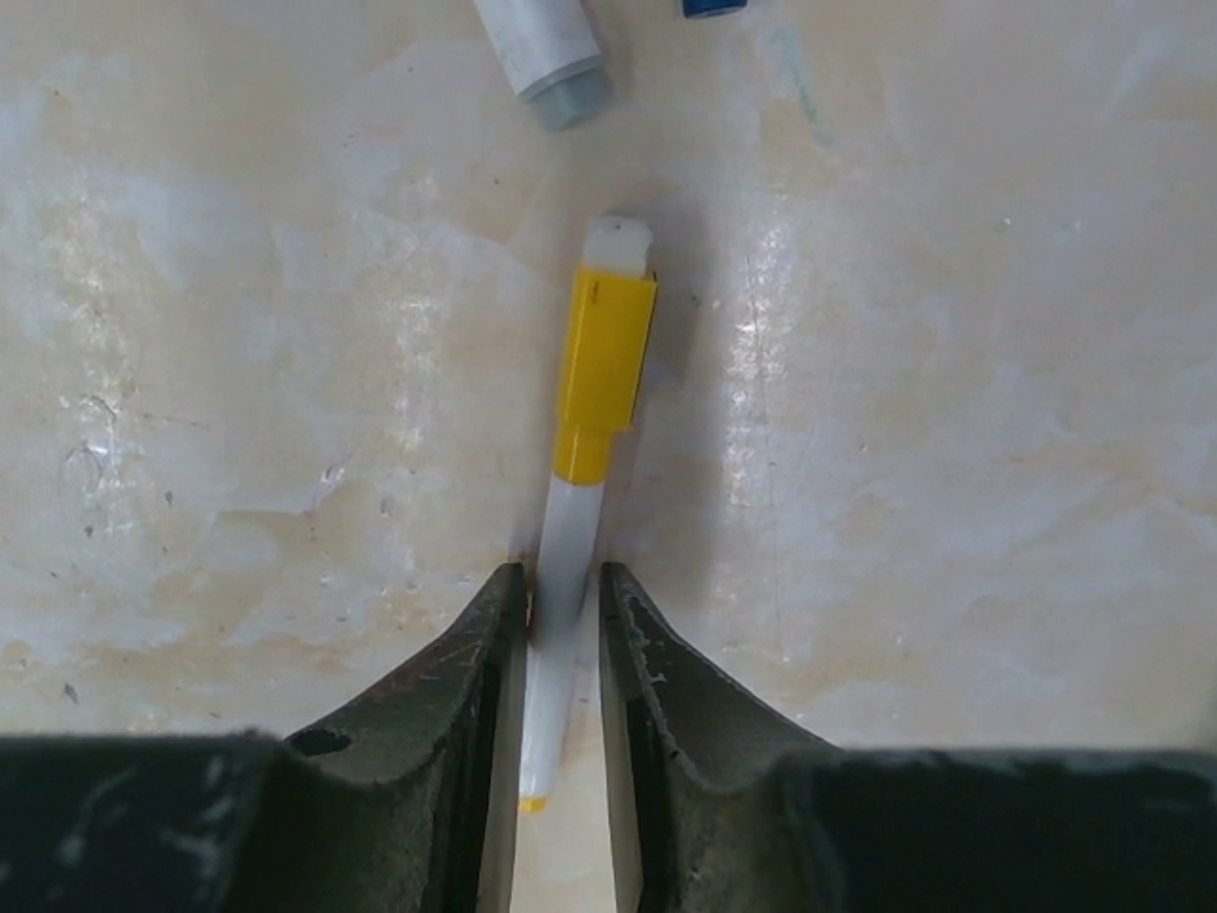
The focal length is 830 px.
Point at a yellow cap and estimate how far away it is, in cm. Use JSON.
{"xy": [611, 309], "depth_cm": 12.0}
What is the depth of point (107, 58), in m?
0.122
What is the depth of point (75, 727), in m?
0.169
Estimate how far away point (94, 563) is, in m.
0.155
